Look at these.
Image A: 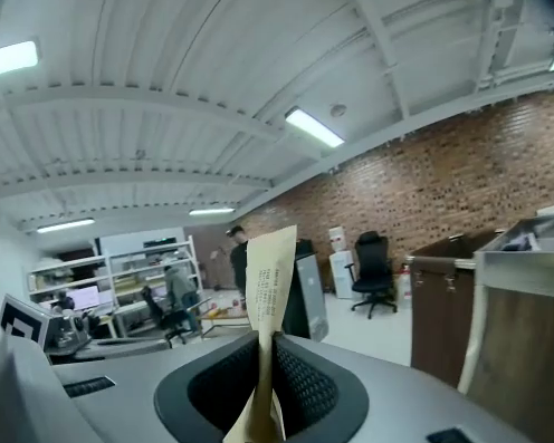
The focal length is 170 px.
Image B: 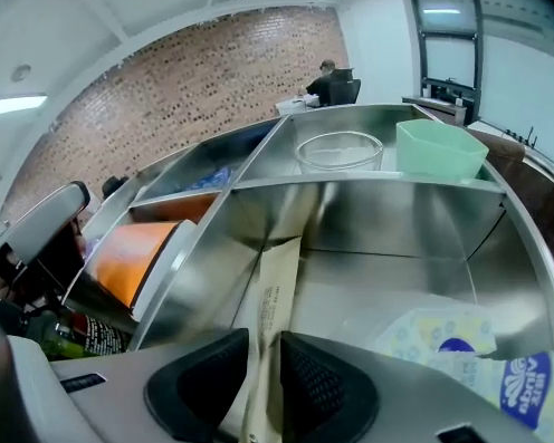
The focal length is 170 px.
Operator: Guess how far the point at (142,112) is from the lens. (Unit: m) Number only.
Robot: 2.33
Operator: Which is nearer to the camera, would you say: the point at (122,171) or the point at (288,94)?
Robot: point at (122,171)
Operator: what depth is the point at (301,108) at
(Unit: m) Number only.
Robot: 3.00
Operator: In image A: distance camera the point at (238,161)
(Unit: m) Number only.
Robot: 4.16
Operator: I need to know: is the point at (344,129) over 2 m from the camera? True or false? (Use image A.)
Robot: True
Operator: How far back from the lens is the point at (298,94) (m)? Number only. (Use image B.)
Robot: 3.42
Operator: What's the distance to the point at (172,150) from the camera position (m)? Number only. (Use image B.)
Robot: 2.93
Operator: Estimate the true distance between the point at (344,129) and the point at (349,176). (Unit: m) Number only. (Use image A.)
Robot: 1.08
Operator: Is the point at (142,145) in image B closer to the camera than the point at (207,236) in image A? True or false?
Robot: True
